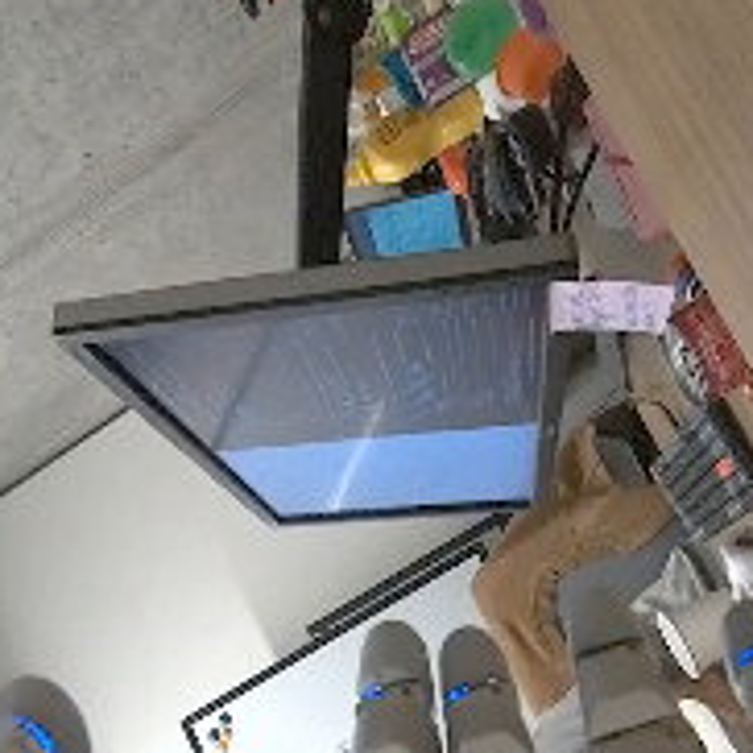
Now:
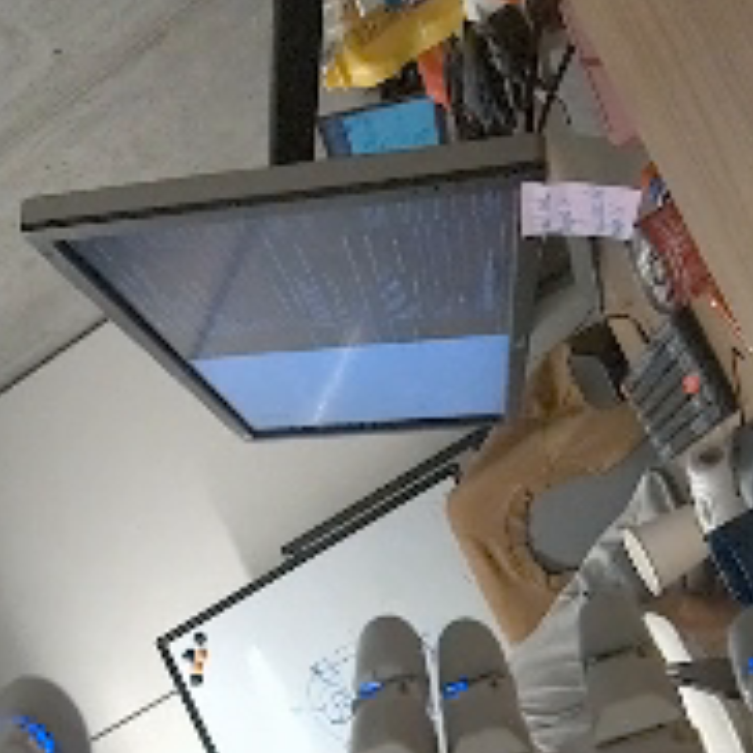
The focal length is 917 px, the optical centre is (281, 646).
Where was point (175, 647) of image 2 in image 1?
[201, 727]
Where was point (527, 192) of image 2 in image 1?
[557, 290]
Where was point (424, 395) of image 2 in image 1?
[451, 481]
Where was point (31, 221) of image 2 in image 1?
[63, 324]
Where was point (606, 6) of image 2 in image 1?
[635, 108]
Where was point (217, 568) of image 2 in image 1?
[242, 649]
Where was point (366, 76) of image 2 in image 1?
[388, 173]
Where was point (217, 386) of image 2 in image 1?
[242, 475]
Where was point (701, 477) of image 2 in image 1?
[737, 561]
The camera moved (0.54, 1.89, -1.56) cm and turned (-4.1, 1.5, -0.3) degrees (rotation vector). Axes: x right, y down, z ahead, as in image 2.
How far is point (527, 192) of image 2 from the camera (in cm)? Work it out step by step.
Same point in image 1: (557, 290)
Lens distortion: small, but non-square pixels can throw off triangulation
Depth ≈ 61.9 cm
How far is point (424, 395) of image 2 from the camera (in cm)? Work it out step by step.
Same point in image 1: (451, 481)
Lens distortion: small, but non-square pixels can throw off triangulation
Depth ≈ 108.1 cm
